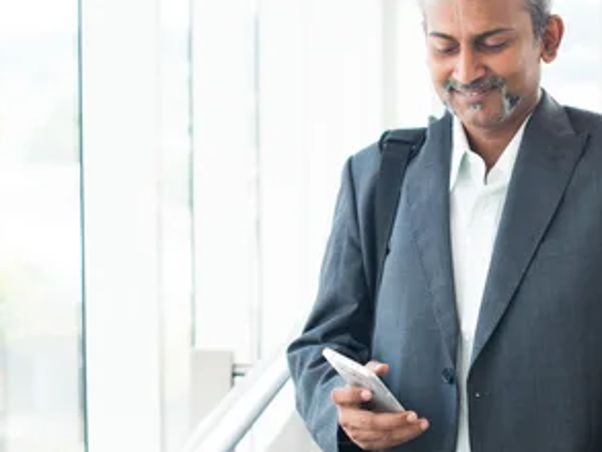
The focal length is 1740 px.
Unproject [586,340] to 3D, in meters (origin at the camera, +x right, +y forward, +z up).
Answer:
(0.37, 2.25, -0.15)

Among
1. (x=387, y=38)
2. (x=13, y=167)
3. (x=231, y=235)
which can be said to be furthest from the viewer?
(x=387, y=38)

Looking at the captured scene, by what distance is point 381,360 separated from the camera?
7.82 feet

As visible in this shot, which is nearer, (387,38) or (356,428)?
(356,428)

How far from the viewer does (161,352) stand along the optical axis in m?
4.37

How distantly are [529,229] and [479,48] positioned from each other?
25 centimetres

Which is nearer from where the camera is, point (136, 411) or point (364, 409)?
point (364, 409)

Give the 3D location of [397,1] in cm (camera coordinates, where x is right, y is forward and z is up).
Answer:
(51, 921, 119)

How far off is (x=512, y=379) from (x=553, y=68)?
910 cm

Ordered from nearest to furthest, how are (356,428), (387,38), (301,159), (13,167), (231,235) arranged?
(356,428), (13,167), (231,235), (301,159), (387,38)

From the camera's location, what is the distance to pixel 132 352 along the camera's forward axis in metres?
4.39

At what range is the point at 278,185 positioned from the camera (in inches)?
279

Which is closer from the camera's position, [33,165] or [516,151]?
[516,151]

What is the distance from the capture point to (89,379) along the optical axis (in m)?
4.48

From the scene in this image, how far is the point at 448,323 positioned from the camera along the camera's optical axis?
7.59 ft

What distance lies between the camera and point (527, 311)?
7.45 ft

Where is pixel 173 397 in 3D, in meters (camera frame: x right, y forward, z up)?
(-0.39, 5.33, -0.52)

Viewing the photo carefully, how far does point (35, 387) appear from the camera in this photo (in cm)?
426

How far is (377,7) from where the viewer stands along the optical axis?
9.02 m

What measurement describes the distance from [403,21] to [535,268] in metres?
6.97

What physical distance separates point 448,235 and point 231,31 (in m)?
3.20

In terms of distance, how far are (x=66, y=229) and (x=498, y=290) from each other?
2.25m

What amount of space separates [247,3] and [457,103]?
3.31 meters
